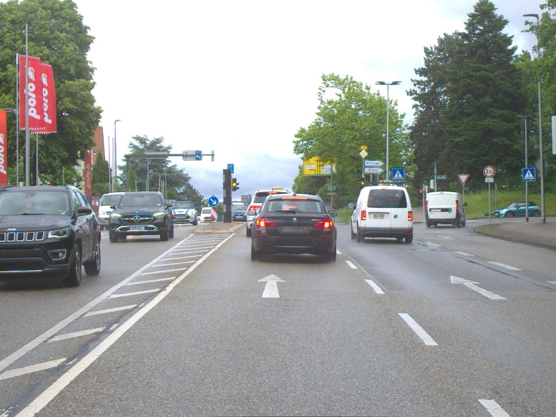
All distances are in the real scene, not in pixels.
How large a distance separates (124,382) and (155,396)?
835 millimetres

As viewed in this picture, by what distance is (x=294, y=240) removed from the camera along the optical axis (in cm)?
2441

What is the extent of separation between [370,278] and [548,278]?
3536 mm

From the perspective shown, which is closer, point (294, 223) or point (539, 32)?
point (294, 223)

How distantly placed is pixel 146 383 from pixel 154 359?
134cm

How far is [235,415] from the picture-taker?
8.16 metres

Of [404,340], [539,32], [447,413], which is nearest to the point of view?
[447,413]

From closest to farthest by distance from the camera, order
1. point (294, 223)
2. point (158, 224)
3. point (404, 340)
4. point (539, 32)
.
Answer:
point (404, 340), point (294, 223), point (158, 224), point (539, 32)

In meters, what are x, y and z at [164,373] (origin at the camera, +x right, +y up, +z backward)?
(-0.94, -1.36, -9.92)

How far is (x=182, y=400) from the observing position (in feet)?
28.7

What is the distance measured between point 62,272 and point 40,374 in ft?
30.7

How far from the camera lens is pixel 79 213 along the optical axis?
21266 millimetres

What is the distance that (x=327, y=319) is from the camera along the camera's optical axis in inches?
554

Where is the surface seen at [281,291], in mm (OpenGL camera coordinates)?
(55, -1263, -18184)

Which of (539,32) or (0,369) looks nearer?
(0,369)

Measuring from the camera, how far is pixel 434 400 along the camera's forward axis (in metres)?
8.82

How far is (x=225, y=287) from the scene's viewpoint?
18.8m

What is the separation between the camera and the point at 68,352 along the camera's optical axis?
11035 mm

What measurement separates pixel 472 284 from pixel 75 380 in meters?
11.6

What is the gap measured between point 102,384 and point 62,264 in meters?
9.98

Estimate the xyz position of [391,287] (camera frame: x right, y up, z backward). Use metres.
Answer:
(1.86, -1.28, -19.51)

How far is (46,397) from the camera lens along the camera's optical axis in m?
8.69
